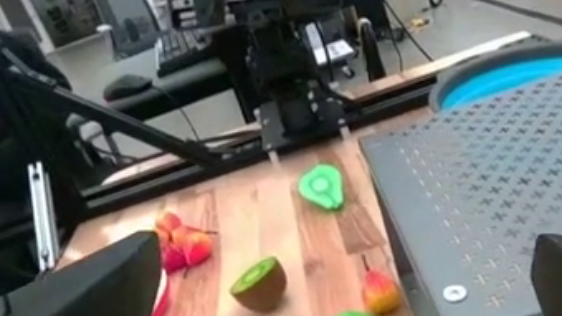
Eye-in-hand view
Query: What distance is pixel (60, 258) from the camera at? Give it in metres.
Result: 0.72 m.
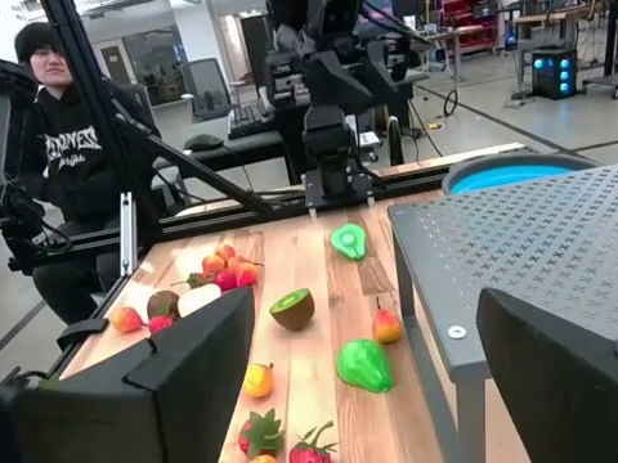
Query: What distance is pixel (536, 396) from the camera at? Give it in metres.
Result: 0.08 m.
